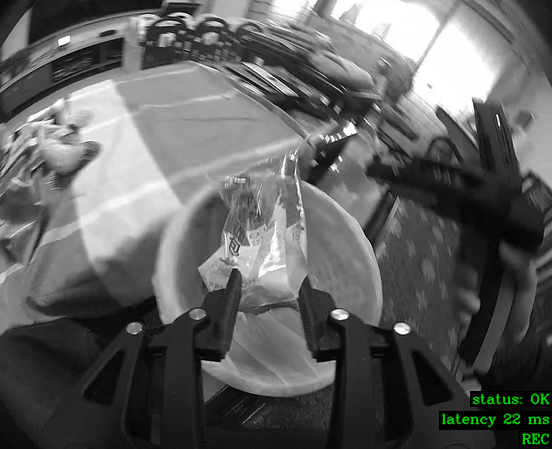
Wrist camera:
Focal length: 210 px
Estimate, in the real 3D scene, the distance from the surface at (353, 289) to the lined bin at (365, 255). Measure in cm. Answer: 5.7
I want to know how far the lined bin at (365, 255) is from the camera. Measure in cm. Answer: 28.4
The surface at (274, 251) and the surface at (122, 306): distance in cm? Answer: 25.3
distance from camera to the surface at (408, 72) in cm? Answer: 110.2
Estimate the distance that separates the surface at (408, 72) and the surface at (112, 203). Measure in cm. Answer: 200.3
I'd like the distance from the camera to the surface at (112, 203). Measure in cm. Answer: 21.2
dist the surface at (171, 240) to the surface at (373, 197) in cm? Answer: 131.7
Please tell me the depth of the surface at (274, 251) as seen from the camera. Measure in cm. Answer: 11.7
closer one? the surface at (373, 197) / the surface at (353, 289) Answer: surface at (353, 289)
